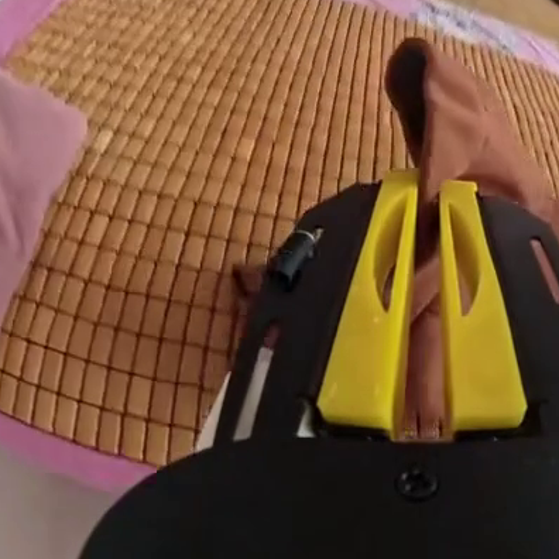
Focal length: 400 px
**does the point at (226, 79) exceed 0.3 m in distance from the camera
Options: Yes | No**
Yes

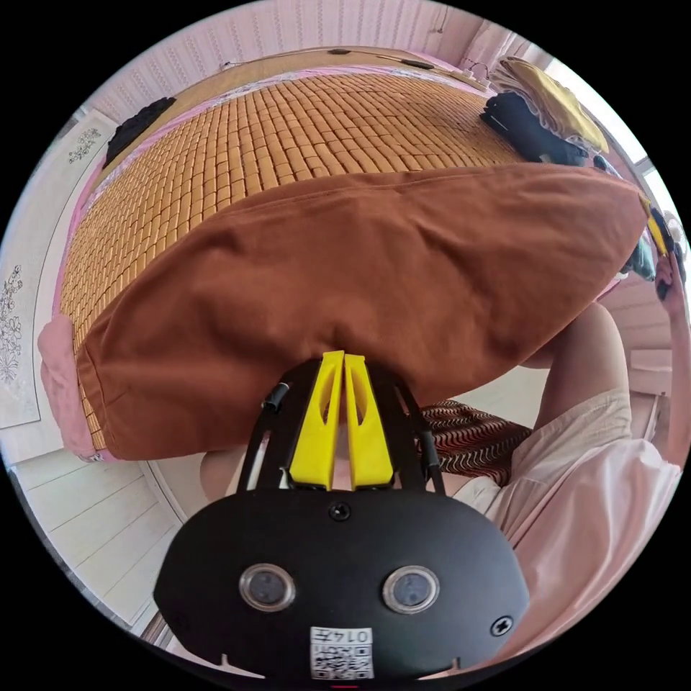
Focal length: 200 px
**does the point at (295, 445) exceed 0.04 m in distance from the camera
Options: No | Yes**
Yes

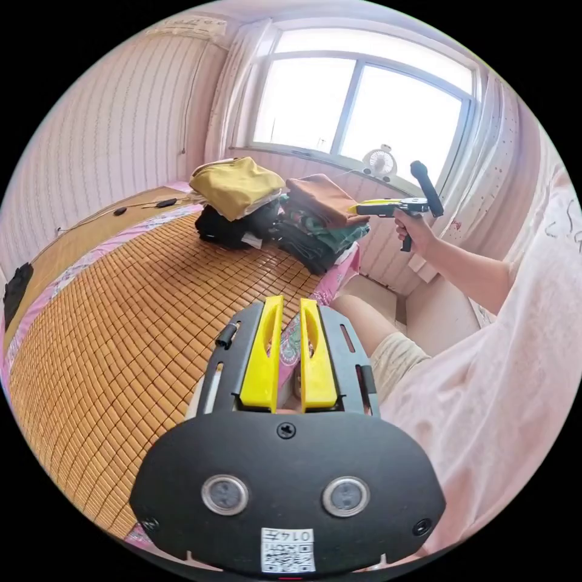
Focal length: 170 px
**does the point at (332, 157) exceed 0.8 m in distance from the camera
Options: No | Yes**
Yes

